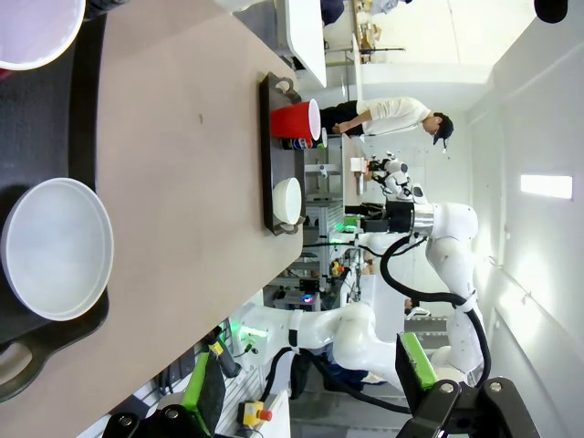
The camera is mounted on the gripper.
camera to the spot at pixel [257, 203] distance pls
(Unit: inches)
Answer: 28.8in
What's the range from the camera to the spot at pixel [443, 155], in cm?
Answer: 450.3cm
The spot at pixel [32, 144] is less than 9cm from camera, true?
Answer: No
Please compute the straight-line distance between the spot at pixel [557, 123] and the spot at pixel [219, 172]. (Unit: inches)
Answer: 127.7in
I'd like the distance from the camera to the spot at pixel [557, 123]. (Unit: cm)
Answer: 227.4cm
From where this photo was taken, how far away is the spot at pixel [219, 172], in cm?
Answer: 56.8cm
